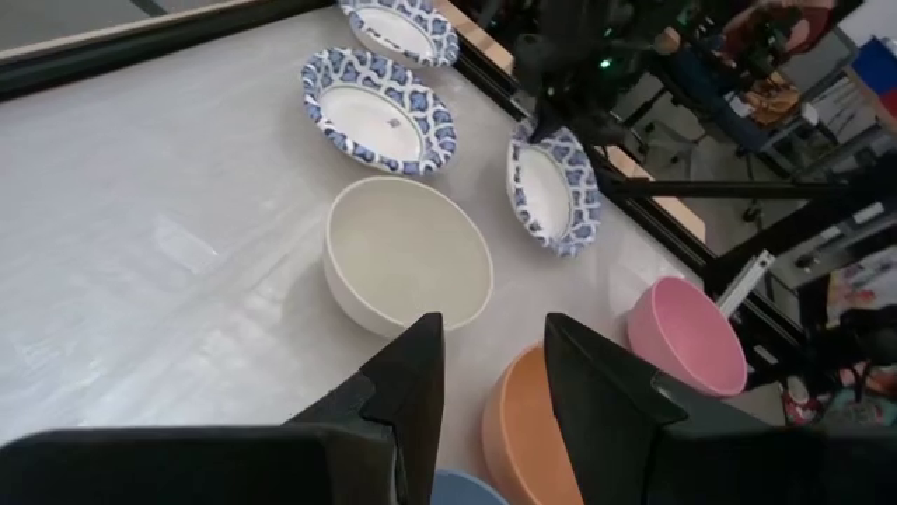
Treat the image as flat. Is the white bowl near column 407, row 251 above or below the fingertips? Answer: above
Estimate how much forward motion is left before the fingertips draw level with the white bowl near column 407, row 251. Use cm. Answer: around 36.1 centimetres
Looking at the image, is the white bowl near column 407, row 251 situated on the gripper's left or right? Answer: left
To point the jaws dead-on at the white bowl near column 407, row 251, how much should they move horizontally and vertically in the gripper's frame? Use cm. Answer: left 5.9 centimetres, then down 10.5 centimetres
